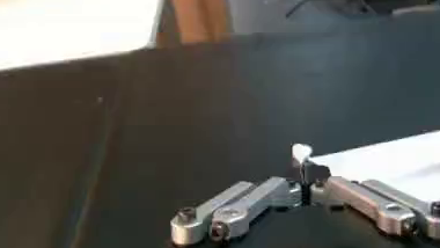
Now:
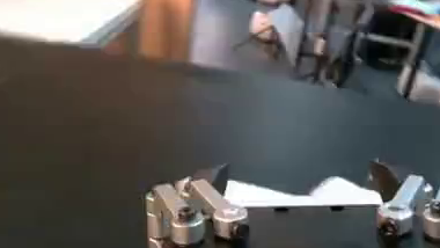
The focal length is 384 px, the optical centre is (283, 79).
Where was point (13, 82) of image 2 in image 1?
[126, 107]
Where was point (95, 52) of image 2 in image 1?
[170, 49]
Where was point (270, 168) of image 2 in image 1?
[384, 127]
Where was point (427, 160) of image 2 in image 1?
out of view
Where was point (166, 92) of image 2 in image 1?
[254, 73]
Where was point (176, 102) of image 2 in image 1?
[269, 81]
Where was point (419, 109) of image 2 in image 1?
out of view
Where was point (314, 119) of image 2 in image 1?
[397, 60]
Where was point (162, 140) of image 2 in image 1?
[281, 127]
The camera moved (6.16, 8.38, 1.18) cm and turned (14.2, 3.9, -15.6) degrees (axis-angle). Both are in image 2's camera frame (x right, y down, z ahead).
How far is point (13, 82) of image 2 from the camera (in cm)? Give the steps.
In image 1: (126, 107)
Lens distortion: small
Without the rotation = (126, 107) rotated by (-14.2, -3.9, 15.6) degrees = (73, 157)
Disparity in y = 157 − 82 = 75 px
Pixels from centre = 157 − 79 = 78 px
Depth = (focal length × move down − pixels from centre × move ahead) ÷ disparity = (384 × 8.38 − 78 × 1.18) ÷ 75 = (3217.92 − 92.04) ÷ 75 = 3125.88 ÷ 75 = 41.7 cm
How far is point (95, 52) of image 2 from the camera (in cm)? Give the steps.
In image 1: (170, 49)
Lens distortion: small
Without the rotation = (170, 49) rotated by (-14.2, -3.9, 15.6) degrees = (141, 110)
Disparity in y = 110 − 52 = 58 px
Pixels from centre = 110 − 79 = 31 px
Depth = (focal length × move down − pixels from centre × move ahead) ÷ disparity = (384 × 8.38 − 31 × 1.18) ÷ 58 = (3217.92 − 36.58) ÷ 58 = 3181.34 ÷ 58 = 54.9 cm
